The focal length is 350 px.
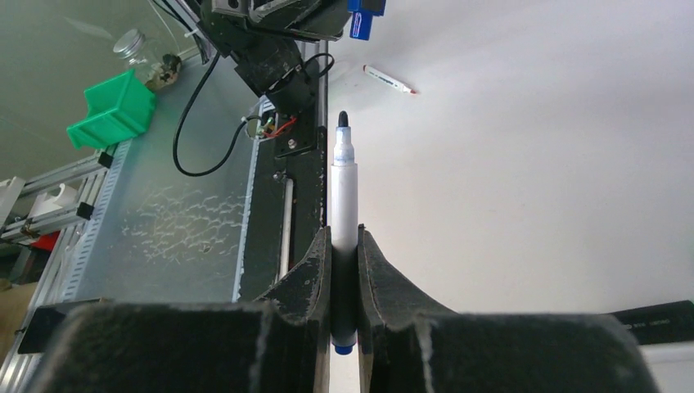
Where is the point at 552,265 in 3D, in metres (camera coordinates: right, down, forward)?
(0.191, 0.065, 0.332)

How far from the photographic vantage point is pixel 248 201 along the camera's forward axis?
0.526 m

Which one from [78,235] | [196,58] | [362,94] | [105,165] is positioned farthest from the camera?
[196,58]

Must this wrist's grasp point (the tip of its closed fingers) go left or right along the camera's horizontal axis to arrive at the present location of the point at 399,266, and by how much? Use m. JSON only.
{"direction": "right", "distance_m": 0.057}

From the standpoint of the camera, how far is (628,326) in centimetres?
27.9

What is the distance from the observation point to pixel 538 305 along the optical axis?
1.052 ft

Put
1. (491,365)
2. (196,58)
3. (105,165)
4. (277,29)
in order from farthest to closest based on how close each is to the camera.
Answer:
(196,58) > (105,165) > (277,29) > (491,365)

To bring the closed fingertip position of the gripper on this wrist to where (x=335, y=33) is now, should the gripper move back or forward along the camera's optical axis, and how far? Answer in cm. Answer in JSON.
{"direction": "forward", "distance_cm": 6.3}

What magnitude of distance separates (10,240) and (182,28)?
584 millimetres

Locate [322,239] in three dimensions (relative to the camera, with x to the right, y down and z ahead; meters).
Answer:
(-0.010, 0.016, 0.129)

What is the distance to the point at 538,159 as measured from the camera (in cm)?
38.6

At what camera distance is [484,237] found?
37.0 centimetres

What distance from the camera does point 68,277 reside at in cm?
61.8

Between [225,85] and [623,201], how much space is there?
2.223ft

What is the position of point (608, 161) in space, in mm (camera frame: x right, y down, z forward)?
(264, -36, 356)

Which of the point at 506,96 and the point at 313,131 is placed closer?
the point at 506,96

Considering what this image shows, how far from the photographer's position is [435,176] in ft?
1.401

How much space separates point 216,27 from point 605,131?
1.313 feet

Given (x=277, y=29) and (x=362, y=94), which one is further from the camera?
(x=362, y=94)

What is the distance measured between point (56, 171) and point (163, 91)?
11.93 inches

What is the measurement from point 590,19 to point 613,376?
559 millimetres

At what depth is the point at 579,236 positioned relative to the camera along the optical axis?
13.18 inches

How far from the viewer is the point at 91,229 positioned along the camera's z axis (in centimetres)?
65.8

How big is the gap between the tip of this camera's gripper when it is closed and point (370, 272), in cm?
5.2

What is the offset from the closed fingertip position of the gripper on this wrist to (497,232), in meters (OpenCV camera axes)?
(0.156, 0.021, 0.217)

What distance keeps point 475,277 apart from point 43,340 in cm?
66.8

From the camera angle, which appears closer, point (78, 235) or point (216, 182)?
point (216, 182)
